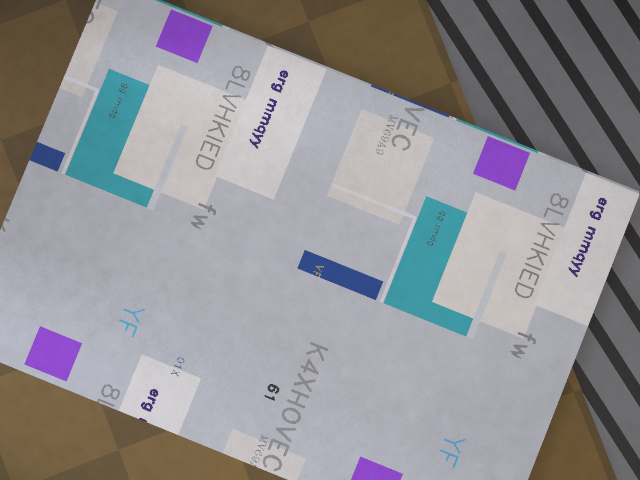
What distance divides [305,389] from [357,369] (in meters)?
0.018

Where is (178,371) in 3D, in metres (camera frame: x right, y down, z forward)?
(-0.045, 0.042, 0.203)

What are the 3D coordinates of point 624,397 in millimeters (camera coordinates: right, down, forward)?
(110, 57, 231)

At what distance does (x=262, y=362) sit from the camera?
0.203 meters

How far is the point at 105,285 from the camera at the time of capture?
0.669ft

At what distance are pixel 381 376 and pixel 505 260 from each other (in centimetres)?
5.4

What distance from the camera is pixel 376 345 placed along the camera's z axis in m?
0.203

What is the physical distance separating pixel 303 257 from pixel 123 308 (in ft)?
0.195

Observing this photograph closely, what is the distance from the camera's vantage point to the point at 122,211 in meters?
0.204

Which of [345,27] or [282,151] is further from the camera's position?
[345,27]

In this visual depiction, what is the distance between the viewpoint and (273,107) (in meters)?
0.205

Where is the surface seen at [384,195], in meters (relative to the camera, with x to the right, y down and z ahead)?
(0.021, -0.014, 0.205)

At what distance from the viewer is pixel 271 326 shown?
0.667 ft

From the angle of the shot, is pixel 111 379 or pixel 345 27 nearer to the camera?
pixel 111 379

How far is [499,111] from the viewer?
23.4 centimetres

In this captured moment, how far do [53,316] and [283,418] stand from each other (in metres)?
0.080

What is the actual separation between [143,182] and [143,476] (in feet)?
0.346

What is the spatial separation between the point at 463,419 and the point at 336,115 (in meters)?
0.105

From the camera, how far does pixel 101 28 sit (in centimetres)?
20.6

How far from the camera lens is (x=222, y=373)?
0.666ft
